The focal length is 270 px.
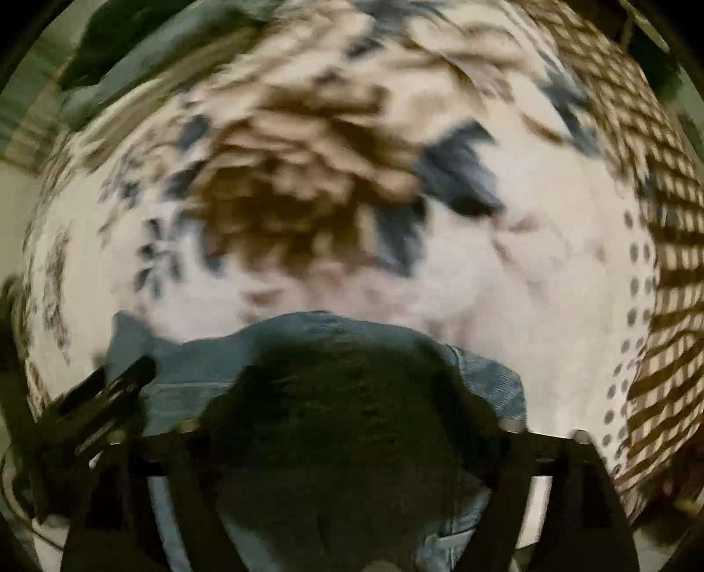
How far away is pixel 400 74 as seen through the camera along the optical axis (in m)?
0.15

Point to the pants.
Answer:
(307, 334)

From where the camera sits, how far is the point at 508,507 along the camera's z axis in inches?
1.65

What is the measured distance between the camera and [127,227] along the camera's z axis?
22.1cm
